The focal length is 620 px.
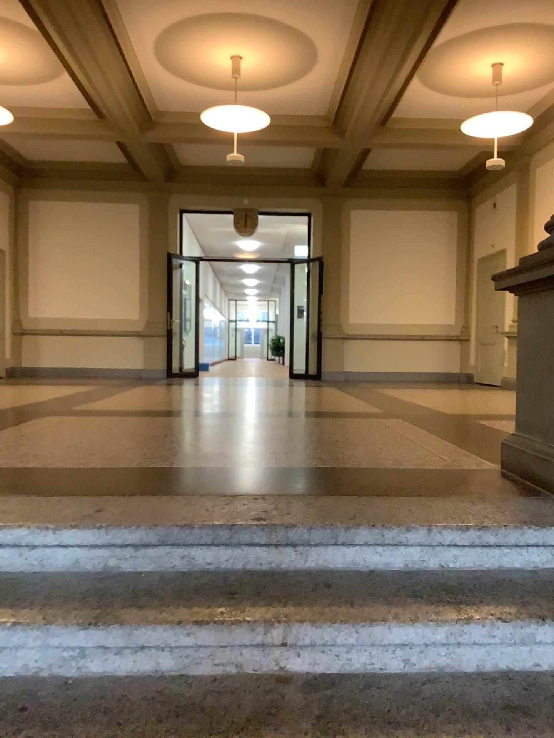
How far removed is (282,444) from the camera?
131 inches

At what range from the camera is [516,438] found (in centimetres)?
262

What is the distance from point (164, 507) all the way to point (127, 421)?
6.75 ft

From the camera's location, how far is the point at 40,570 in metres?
1.87

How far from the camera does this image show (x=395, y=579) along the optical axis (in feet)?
6.09

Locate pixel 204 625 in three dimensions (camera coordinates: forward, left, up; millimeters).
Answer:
(1601, 184, -688)

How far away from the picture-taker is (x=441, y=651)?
5.36 ft

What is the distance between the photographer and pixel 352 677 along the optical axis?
5.22 feet

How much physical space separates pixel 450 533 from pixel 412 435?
5.52 ft

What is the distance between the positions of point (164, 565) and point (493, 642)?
967mm

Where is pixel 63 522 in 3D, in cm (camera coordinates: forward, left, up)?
(193, 67, -50)

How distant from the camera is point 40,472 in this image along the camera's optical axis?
2600 millimetres

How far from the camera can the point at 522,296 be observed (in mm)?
2555

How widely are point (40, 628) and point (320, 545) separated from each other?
2.74ft

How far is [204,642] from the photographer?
63.1 inches

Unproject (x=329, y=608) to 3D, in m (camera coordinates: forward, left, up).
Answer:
(1.66, -0.14, -0.67)

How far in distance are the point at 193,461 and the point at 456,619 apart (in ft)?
5.01

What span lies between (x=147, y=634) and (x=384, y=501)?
947 millimetres
